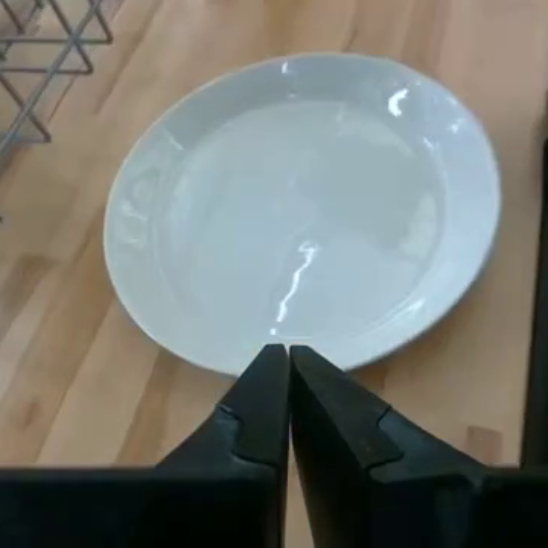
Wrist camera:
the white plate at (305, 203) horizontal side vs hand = right
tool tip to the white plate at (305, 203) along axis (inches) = 8
